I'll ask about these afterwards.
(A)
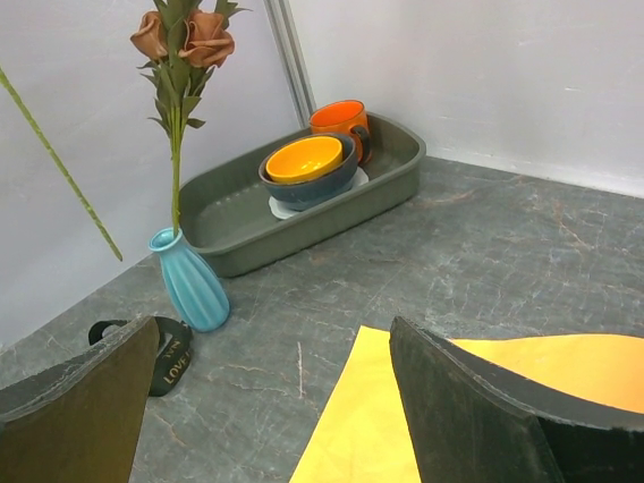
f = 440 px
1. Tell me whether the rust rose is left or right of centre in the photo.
Left.
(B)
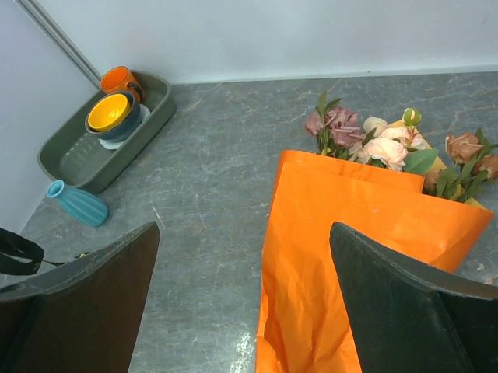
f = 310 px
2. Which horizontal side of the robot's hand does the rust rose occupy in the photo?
Right.
